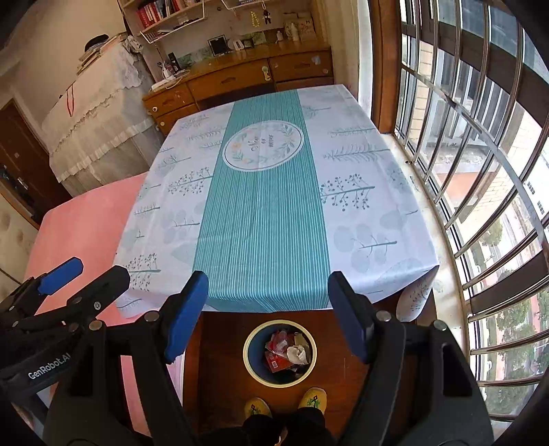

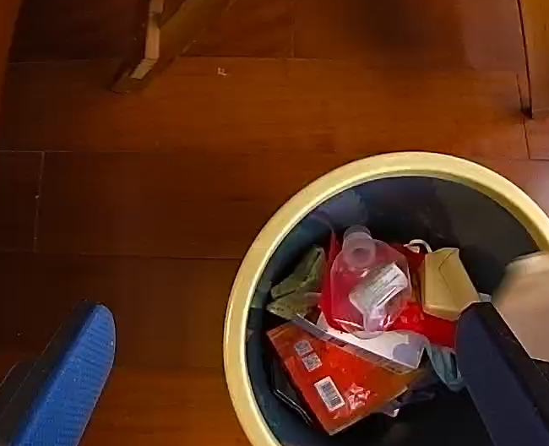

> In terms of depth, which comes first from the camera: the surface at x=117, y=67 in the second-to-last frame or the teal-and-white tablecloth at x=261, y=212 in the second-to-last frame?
Going with the teal-and-white tablecloth at x=261, y=212 in the second-to-last frame.
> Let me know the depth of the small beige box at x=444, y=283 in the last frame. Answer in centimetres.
About 42.7cm from the camera.
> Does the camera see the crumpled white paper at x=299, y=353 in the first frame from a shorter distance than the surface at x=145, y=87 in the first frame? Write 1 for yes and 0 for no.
1
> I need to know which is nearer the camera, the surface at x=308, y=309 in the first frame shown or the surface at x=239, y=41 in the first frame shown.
Looks like the surface at x=308, y=309 in the first frame shown.
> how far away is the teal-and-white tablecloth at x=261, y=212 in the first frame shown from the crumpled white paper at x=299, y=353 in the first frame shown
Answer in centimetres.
I'd say 52.7cm.
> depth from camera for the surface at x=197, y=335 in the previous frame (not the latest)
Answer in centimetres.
Approximately 73.8cm.
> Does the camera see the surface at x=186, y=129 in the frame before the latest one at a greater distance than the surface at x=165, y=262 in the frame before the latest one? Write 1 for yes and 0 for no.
1
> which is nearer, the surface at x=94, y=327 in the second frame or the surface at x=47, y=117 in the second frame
The surface at x=94, y=327 in the second frame is closer.
